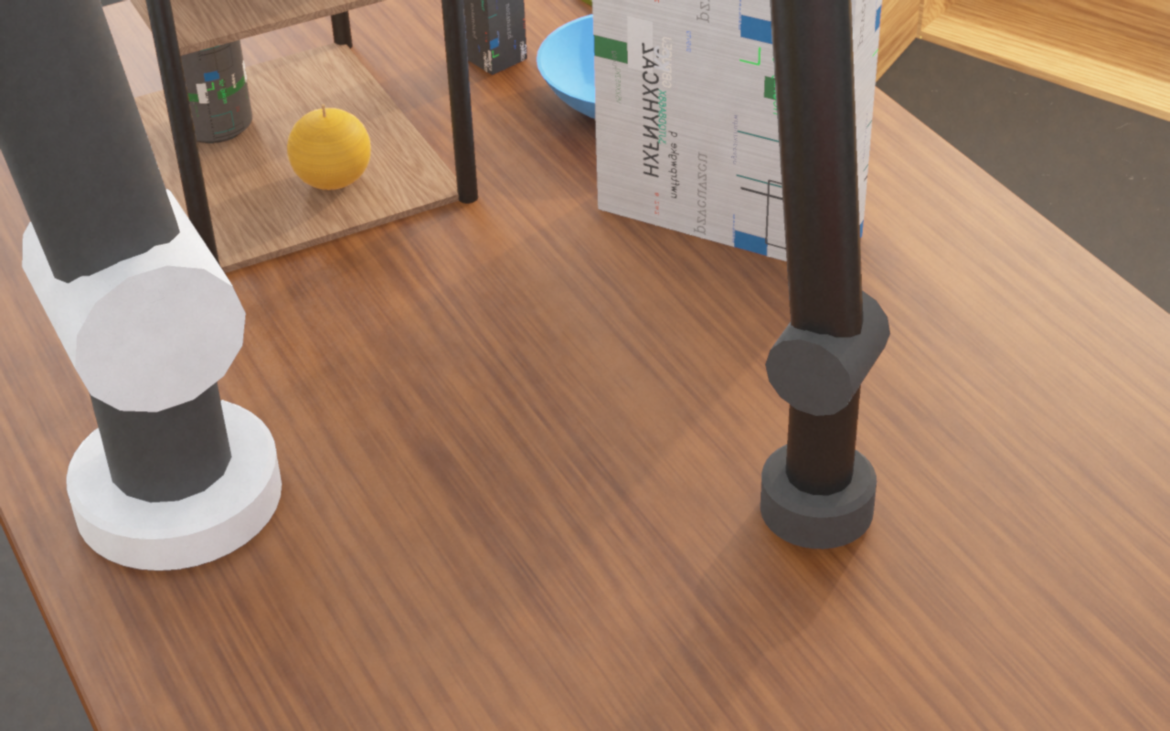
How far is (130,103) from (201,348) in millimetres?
151

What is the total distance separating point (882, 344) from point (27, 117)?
493mm

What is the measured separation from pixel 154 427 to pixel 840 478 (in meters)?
0.413

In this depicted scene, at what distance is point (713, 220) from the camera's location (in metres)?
1.410

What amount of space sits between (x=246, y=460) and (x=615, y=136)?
0.388 metres

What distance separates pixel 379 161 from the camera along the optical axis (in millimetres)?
1505

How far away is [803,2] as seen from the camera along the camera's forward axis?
95.8 centimetres

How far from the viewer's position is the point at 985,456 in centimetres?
123.6

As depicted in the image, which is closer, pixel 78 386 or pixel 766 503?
pixel 766 503

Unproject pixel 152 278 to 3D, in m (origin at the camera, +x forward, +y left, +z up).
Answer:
(1.050, 0.238, 0.048)

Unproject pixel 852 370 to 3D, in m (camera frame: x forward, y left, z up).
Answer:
(1.081, -0.152, -0.003)

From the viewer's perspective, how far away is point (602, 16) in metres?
1.346

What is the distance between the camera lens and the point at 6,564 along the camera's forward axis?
2304 millimetres

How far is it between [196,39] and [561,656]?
1.627 feet

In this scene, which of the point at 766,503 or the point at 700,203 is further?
the point at 700,203

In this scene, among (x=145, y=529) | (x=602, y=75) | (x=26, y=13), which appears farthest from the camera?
(x=602, y=75)

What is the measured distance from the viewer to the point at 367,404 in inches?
50.85

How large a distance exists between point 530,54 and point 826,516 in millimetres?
630

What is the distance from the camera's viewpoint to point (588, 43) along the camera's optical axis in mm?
1600

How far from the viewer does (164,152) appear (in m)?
1.523

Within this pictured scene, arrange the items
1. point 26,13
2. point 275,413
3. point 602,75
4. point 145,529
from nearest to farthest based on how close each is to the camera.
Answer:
1. point 26,13
2. point 145,529
3. point 275,413
4. point 602,75

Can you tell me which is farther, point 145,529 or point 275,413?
point 275,413

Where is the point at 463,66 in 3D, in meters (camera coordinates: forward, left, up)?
(1.392, 0.088, 0.218)
